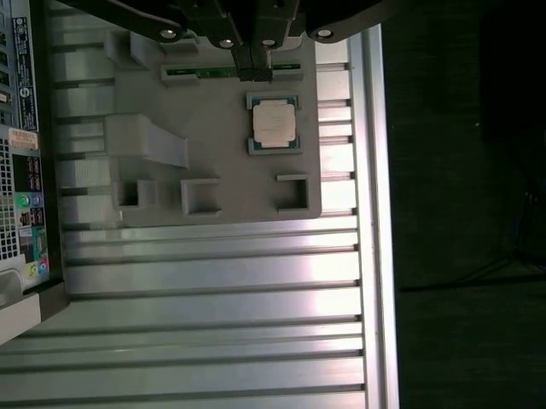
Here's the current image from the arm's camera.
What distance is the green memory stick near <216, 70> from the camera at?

Depth: 35 cm.

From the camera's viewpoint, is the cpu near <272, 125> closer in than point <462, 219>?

Yes.

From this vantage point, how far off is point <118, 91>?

Roughly 37 cm from the viewpoint.

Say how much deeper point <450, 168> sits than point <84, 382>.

Roughly 83 cm.

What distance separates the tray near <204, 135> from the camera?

The tray near <204, 135> sits about 37 cm away.

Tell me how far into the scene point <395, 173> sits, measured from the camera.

Somewhere near 121 cm.

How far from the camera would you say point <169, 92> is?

Roughly 37 cm.

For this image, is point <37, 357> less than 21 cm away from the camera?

No.

